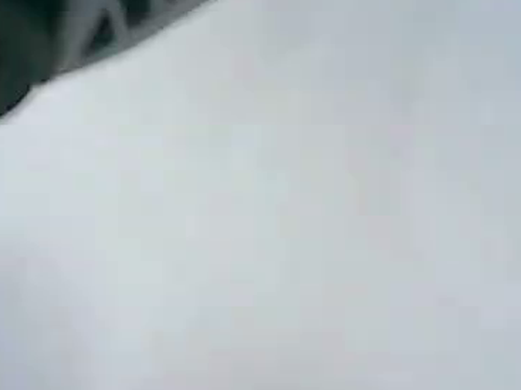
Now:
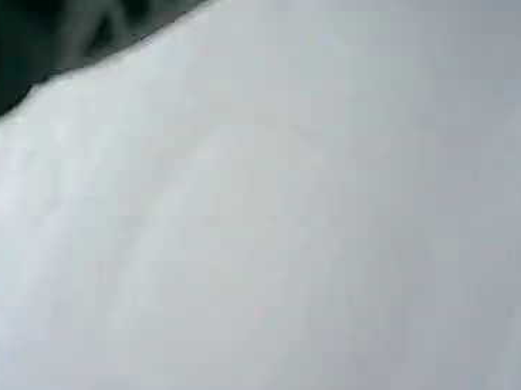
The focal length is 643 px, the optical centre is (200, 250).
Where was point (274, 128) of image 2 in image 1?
[464, 225]
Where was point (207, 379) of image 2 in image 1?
out of view
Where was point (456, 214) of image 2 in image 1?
out of view
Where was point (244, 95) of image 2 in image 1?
[428, 178]
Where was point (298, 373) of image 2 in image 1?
out of view
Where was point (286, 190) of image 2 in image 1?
[462, 305]
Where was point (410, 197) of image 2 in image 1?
out of view
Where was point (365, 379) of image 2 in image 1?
out of view
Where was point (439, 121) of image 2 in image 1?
out of view
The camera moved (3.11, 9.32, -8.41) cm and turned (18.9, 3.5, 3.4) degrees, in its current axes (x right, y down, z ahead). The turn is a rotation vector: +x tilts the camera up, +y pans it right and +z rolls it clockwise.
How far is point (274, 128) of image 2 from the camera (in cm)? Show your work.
In image 1: (464, 225)
Lens distortion: small
With the camera's turn undone = (464, 225) rotated by (-18.9, -3.5, -3.4) degrees = (432, 425)
Parallax in y = 425 − 128 = 297 px
Pixels from centre = 425 − 250 = 175 px
Depth = (focal length × move down − pixels from centre × move ahead) / parallax = (643 × 9.32 − 175 × (-8.41)) / 297 = (5992.76 − (-1471.75)) / 297 = 7464.51 / 297 = 25.1 cm
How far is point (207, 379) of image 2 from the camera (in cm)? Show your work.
In image 1: out of view, so can't triangulate
Depth by eye ≈ 26.5 cm
